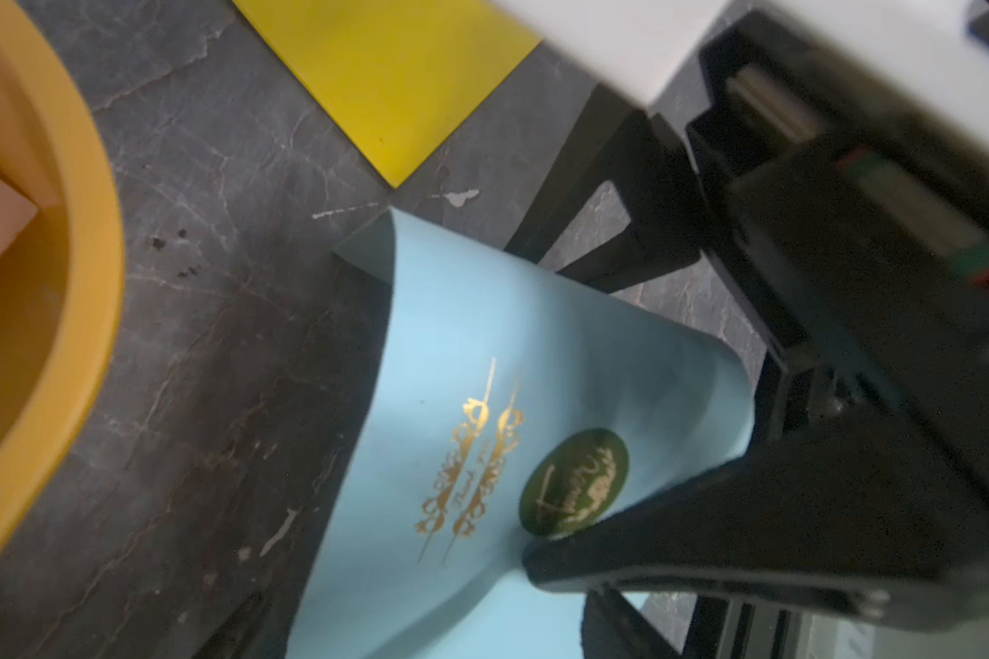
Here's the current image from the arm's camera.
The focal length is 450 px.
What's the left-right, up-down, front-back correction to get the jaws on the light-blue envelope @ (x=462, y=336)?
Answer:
Right by 6 mm, then up by 51 mm, then forward by 16 mm.
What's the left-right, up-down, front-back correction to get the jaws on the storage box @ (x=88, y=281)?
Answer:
Left by 45 mm, then up by 69 mm, then back by 5 mm.
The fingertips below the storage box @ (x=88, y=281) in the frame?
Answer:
Yes.
